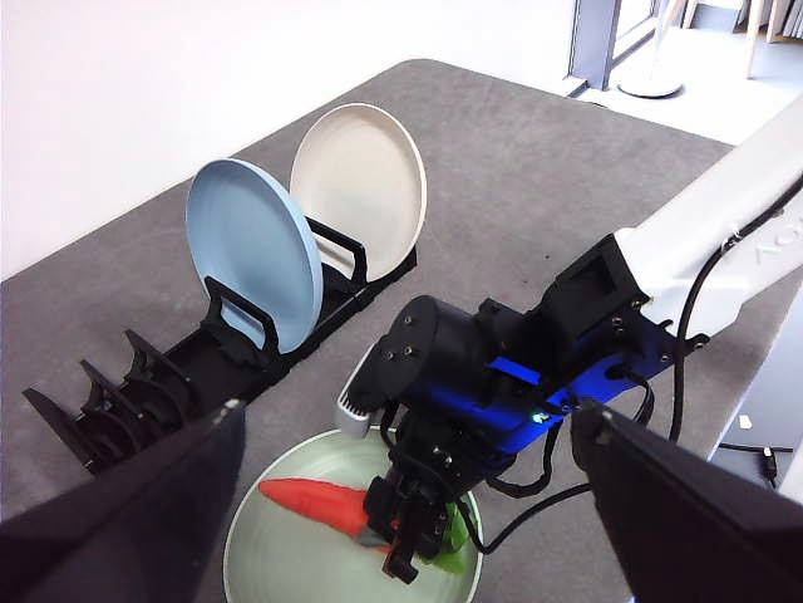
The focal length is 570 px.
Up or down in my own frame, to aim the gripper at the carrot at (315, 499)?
Down
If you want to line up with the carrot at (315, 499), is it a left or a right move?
Left
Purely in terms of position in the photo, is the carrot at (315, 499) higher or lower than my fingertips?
Lower
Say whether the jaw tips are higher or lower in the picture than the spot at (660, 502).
Higher
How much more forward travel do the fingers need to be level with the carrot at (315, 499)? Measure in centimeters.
26.0cm
